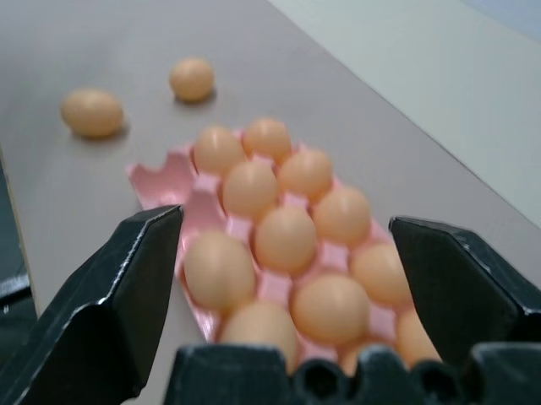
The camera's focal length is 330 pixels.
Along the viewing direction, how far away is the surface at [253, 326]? 171 millimetres.
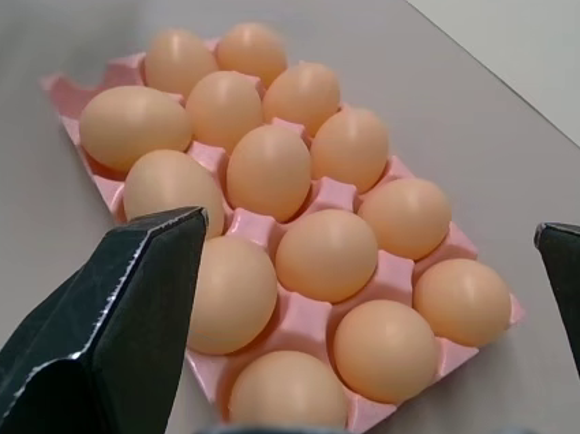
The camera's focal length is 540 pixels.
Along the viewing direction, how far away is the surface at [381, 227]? 248 millimetres.
